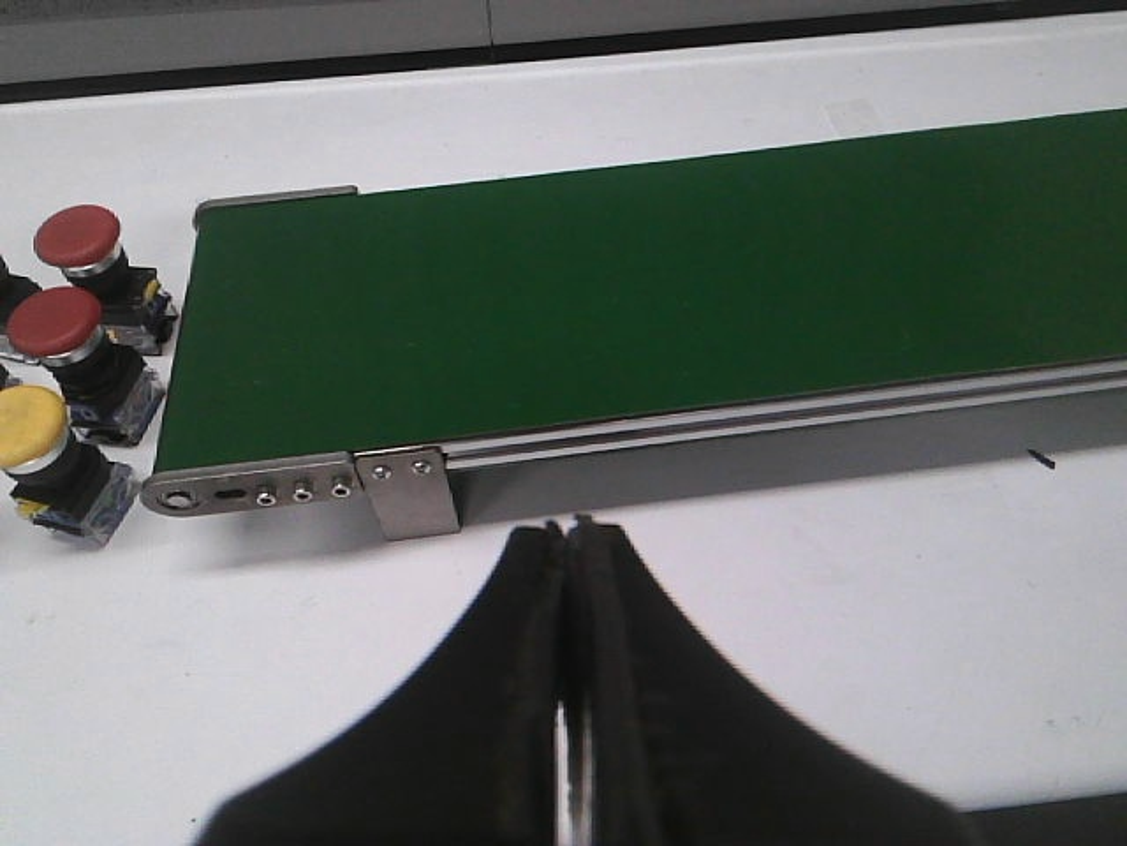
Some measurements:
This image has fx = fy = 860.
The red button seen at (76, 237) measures 1.5 in across.
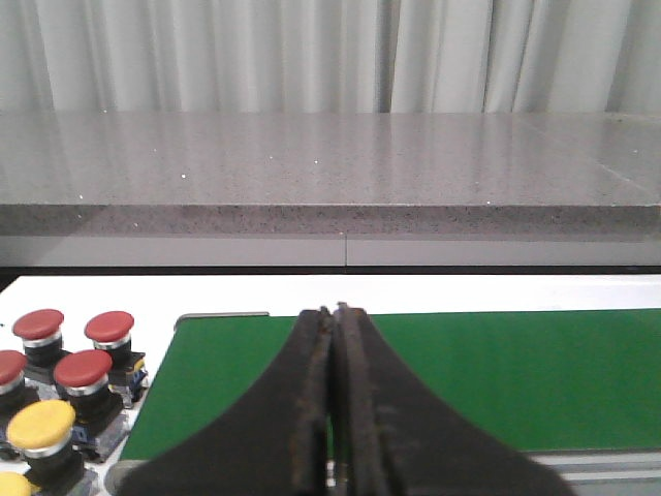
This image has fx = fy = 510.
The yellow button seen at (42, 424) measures 1.5 in across.
